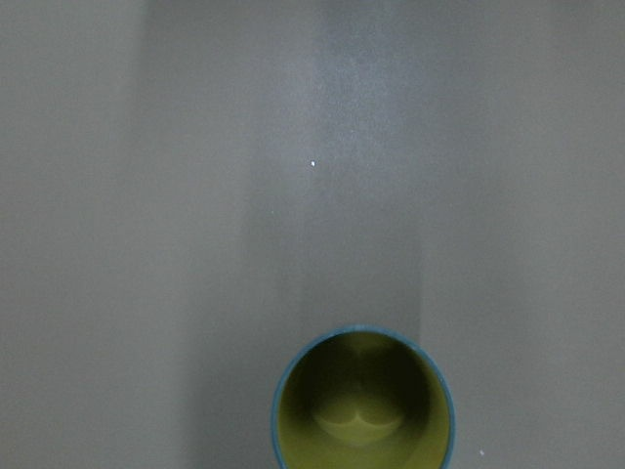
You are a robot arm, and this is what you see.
Operator: Is the spot at pixel 33,116 farther from the camera than the spot at pixel 607,383? Answer in JSON.
Robot: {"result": true}
Operator: Compute the depth of the spot at pixel 401,258 in camera coordinates. Report lengths in cm. Answer in JSON.
Robot: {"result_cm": 30.8}
Operator: If I'm looking through this camera, how far away is the spot at pixel 62,32 (cm)? Answer in JSON.
Robot: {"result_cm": 35.6}
Operator: Estimate the camera's range to the spot at pixel 179,304. Report lengths in cm. Answer in JSON.
Robot: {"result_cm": 31.4}
Operator: please estimate depth for the spot at pixel 435,230
Report lengths in cm. Answer in JSON.
Robot: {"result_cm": 30.9}
